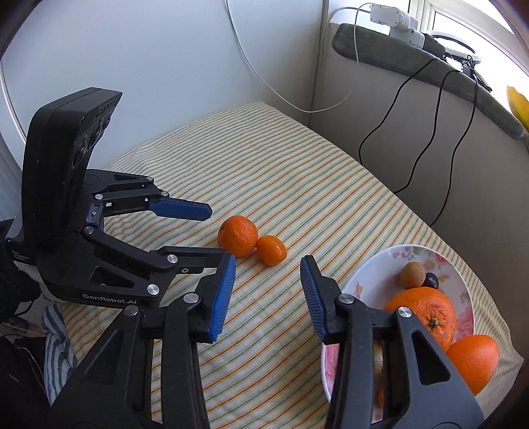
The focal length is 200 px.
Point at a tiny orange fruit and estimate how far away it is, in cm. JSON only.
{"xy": [270, 247], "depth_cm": 17.4}
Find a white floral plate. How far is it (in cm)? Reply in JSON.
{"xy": [373, 285], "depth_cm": 14.8}
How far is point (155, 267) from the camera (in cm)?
10.4
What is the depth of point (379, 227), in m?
0.20
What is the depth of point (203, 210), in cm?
18.3
